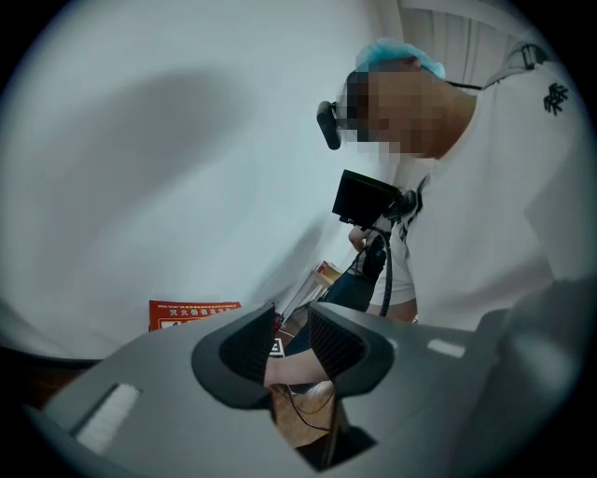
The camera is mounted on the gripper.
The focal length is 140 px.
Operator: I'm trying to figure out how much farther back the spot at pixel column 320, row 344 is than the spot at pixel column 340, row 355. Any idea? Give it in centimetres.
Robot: about 2.4 cm
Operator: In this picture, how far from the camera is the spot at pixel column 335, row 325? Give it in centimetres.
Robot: about 7.6 cm
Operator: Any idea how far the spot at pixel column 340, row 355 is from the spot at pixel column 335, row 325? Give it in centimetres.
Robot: about 2.1 cm
